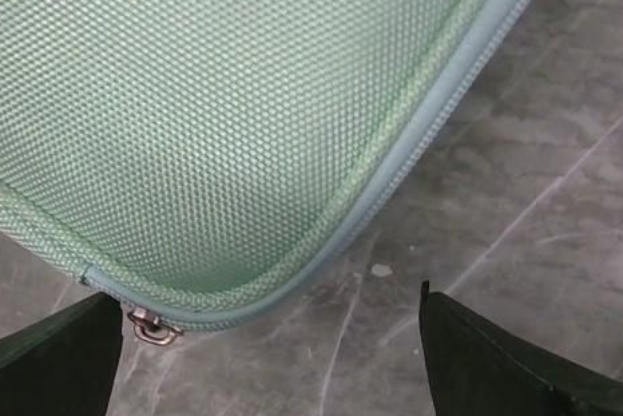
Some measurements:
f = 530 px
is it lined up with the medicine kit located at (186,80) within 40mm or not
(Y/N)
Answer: N
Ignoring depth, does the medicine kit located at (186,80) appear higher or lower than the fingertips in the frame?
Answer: higher
